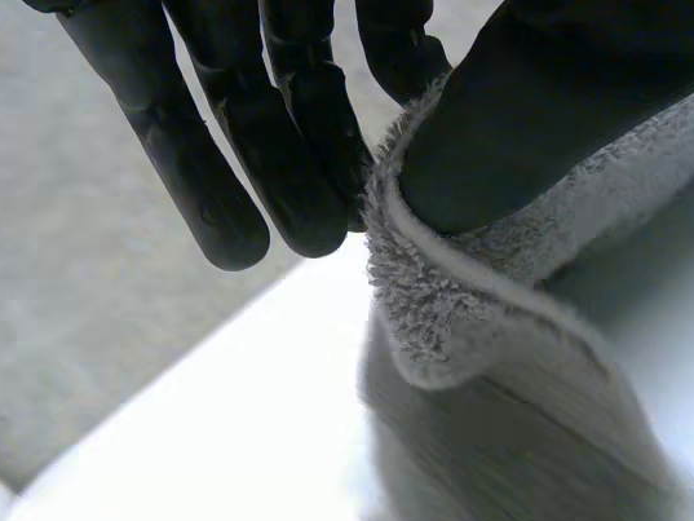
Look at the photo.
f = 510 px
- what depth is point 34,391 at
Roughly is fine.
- 25 inches.
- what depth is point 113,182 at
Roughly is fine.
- 25 inches.
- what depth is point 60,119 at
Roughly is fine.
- 24 inches.
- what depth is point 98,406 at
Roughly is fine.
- 26 inches.
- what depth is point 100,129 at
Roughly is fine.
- 24 inches.
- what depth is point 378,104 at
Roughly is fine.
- 28 inches.
